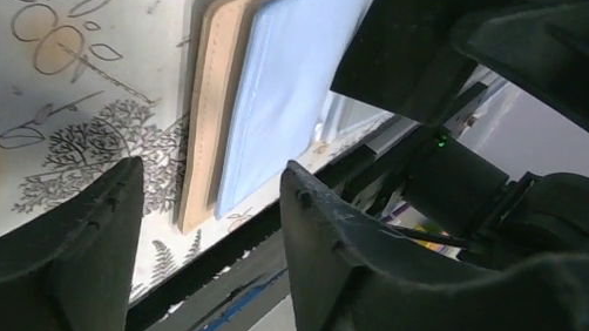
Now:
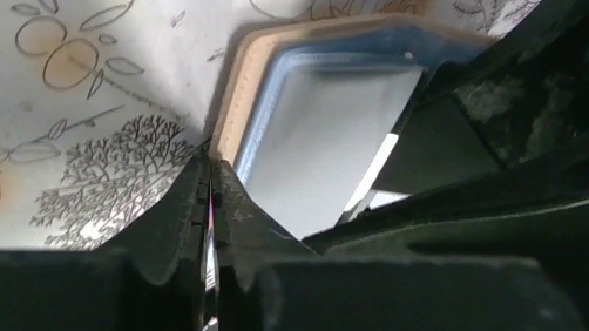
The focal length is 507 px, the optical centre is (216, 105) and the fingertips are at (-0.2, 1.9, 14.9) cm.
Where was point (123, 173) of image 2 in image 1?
[99, 157]
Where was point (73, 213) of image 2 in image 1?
[52, 199]
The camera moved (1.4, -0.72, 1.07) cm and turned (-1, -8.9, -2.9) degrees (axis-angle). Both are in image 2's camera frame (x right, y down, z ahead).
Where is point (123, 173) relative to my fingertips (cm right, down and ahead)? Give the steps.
In image 1: (99, 157)
Lens distortion: small
Without the rotation = (99, 157) rotated by (1, 8.9, 2.9) degrees = (178, 143)
Parallax in x = 178 - 123 = 55 px
Pixels from centre = 178 - 216 = -38 px
Depth = (focal length * move right - pixels from centre * move ahead) / parallax = (507 * 1.4 - (-38) * 1.07) / 55 = (709.8 - (-40.66)) / 55 = 750.46 / 55 = 13.6 cm
Right of the camera = (x - centre x) * depth / focal length = (123 - 216) * 13.6 / 507 = -2.5 cm
Down from the camera = (y - centre y) * depth / focal length = (173 - 105) * 13.6 / 507 = 1.8 cm
From the fingertips = (right, down, depth) - fingertips = (-2.5, 1.8, 13.6) - (-0.2, 1.9, 14.9) = (-2.3, -0.1, -1.3) cm
Between the fingers? maybe
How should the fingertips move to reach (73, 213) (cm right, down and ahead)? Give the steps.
In image 1: (52, 199)
Lens distortion: small
Without the rotation = (52, 199) rotated by (1, 8.9, 2.9) degrees = (132, 180)
Parallax in x = 132 - 73 = 59 px
Pixels from centre = 132 - 216 = -84 px
Depth = (focal length * move right - pixels from centre * move ahead) / parallax = (507 * 1.4 - (-84) * 1.07) / 59 = (709.8 - (-89.88)) / 59 = 799.68 / 59 = 13.6 cm
Right of the camera = (x - centre x) * depth / focal length = (73 - 216) * 13.6 / 507 = -3.8 cm
Down from the camera = (y - centre y) * depth / focal length = (213 - 105) * 13.6 / 507 = 2.9 cm
From the fingertips = (right, down, depth) - fingertips = (-3.8, 2.9, 13.6) - (-0.2, 1.9, 14.9) = (-3.6, 1.0, -1.3) cm
Between the fingers? maybe
